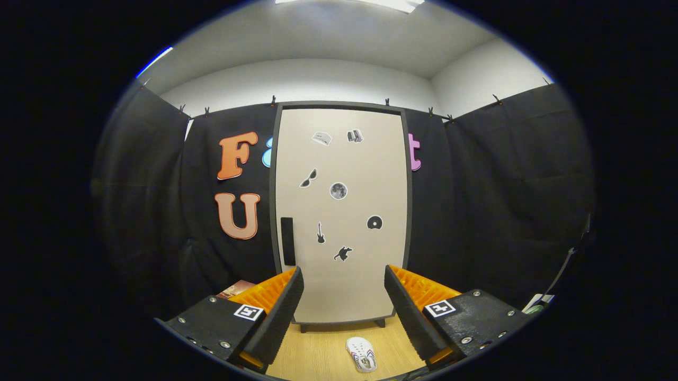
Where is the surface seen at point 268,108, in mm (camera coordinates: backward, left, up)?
(-967, 518, 706)

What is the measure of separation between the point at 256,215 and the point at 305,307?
2.297 feet

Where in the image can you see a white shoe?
(361, 354)

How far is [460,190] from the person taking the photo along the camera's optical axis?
3.200 feet

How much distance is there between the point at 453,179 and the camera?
1.04 m

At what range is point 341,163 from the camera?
0.42 meters

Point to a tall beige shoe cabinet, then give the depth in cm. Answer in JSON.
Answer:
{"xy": [341, 211], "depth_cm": 42.0}

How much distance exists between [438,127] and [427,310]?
1.42m

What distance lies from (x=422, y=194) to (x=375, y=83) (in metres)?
1.17

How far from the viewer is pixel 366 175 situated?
0.43m

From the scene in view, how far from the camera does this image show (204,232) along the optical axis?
2.870 ft

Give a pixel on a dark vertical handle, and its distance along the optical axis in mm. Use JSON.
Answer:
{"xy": [287, 241], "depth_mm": 387}

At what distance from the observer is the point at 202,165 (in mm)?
876

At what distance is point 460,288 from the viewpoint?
0.84 metres

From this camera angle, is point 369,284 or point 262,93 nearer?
point 369,284

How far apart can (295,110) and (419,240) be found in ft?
3.90

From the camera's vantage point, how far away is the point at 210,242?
89.0 cm

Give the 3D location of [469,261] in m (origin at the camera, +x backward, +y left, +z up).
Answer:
(-0.841, -0.817, -0.482)

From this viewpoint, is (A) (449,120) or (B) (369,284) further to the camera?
(A) (449,120)

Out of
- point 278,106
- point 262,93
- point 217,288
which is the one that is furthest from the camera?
point 262,93
